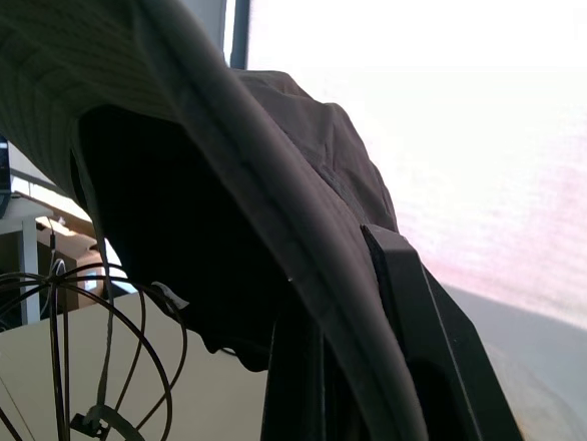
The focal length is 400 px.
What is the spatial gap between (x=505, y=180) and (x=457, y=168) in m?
0.081

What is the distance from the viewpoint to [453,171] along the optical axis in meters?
0.700

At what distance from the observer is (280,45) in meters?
0.880

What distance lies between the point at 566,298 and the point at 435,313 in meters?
0.705

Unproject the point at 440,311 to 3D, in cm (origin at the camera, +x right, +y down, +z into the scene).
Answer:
(2.6, 1.6, 6.9)

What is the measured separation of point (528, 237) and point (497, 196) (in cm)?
8.2

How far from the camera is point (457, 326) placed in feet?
0.222

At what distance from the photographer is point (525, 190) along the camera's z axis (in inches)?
25.02

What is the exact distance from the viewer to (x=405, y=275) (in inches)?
2.85

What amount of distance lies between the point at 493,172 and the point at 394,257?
26.43 inches

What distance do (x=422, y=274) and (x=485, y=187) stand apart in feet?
2.219

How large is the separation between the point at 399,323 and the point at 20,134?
0.145 metres

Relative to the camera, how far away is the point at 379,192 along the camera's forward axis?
0.142 meters

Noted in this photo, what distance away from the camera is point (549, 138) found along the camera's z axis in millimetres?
601

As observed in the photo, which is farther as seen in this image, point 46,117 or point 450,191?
point 450,191

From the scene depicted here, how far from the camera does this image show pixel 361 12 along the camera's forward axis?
75.5cm

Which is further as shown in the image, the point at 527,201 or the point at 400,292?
the point at 527,201

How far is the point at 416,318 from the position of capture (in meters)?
0.067

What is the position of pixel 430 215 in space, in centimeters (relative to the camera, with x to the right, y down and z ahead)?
(25.8, -0.9, 74.1)

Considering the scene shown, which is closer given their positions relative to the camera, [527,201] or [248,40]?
[527,201]

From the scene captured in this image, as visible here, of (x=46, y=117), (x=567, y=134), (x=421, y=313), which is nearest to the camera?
(x=421, y=313)

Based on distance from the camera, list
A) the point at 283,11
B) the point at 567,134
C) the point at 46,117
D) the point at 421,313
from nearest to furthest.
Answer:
1. the point at 421,313
2. the point at 46,117
3. the point at 567,134
4. the point at 283,11

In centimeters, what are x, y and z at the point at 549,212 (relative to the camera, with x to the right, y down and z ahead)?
(40.8, -1.2, 62.1)
